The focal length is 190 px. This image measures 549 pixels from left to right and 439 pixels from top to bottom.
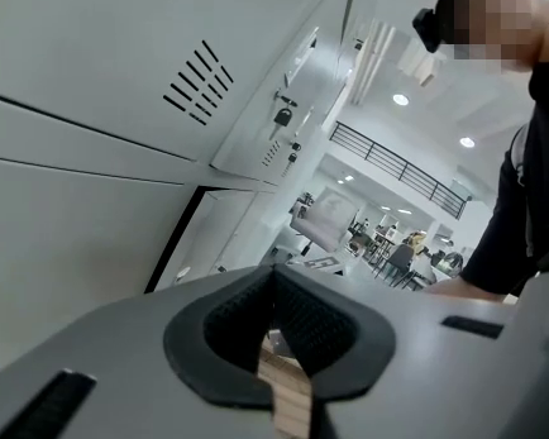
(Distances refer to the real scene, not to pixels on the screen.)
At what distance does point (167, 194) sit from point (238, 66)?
16.0 centimetres

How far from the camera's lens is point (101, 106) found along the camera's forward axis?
78mm

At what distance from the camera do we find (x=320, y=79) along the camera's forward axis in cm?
39.7

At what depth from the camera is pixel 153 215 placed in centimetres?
19.4

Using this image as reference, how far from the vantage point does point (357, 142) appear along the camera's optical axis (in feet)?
19.33

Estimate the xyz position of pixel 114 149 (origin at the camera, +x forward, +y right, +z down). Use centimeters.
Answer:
(10.6, -11.5, -4.4)

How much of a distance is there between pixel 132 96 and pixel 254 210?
1.753 ft

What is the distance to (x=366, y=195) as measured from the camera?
6534mm

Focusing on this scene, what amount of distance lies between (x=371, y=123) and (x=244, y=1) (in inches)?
279.16

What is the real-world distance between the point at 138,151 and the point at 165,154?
1.17 inches

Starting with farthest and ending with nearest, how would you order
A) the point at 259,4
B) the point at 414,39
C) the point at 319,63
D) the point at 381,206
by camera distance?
the point at 381,206 → the point at 414,39 → the point at 319,63 → the point at 259,4

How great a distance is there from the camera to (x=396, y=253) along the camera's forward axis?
10.099 feet

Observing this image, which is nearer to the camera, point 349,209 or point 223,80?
point 223,80

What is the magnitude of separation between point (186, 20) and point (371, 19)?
919 millimetres

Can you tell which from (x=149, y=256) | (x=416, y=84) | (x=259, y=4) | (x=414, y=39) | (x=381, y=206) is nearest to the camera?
(x=259, y=4)

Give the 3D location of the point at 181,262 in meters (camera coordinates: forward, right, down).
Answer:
(0.274, -0.138, 0.068)

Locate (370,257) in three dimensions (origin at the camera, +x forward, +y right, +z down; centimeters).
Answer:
(418.1, 216.1, 92.7)

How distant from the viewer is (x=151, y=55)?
0.264 ft

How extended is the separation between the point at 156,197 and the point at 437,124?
24.349ft

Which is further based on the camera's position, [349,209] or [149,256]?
[349,209]

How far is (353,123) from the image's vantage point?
18.818ft

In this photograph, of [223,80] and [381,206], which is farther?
[381,206]

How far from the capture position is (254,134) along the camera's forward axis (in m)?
0.27
